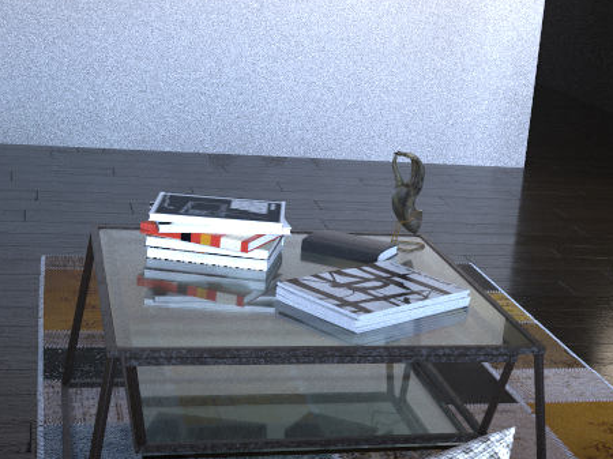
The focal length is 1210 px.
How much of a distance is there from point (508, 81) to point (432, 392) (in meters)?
3.61

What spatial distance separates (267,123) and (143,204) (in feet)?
3.96

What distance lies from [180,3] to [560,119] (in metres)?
3.19

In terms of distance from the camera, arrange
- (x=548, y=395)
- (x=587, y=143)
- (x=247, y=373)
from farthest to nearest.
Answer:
(x=587, y=143), (x=548, y=395), (x=247, y=373)

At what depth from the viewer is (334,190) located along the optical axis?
201 inches

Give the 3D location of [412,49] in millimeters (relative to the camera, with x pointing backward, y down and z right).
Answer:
(-5700, -855, 500)

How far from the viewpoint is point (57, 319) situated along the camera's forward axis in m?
3.29

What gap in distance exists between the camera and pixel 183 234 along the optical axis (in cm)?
247

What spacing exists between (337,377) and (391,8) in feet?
11.2

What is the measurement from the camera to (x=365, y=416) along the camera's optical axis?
2.33 meters

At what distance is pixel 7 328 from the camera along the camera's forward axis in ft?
10.6

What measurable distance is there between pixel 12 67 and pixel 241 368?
10.5 ft

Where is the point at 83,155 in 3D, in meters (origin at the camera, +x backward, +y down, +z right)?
(-5.34, -0.32, -0.95)

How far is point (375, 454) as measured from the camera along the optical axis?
2.61 metres

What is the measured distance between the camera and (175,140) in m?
5.60

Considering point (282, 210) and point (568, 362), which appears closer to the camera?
point (282, 210)

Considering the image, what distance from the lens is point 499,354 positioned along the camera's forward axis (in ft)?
7.08

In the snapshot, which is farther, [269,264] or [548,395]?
[548,395]

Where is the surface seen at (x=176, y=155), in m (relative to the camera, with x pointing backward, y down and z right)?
(-5.52, -0.33, -0.58)

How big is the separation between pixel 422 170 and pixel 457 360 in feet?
2.07

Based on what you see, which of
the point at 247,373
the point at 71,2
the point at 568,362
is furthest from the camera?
the point at 71,2

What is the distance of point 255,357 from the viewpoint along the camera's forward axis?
2.06 metres

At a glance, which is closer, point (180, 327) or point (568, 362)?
point (180, 327)
